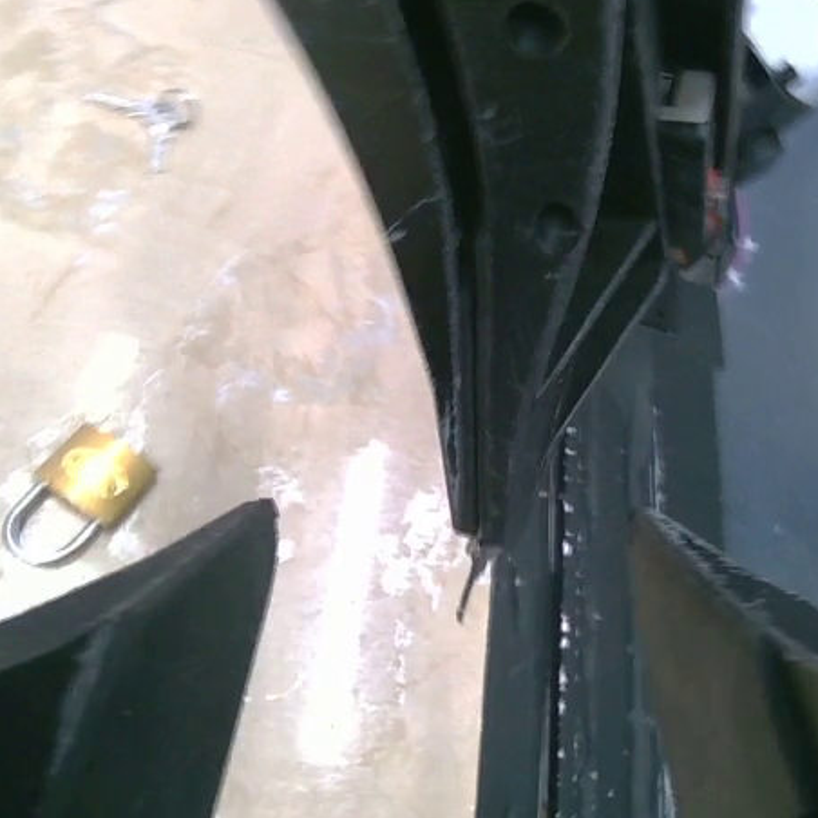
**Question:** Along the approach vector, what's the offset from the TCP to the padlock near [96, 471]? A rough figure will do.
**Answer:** about 4 in

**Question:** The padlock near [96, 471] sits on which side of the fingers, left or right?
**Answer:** left

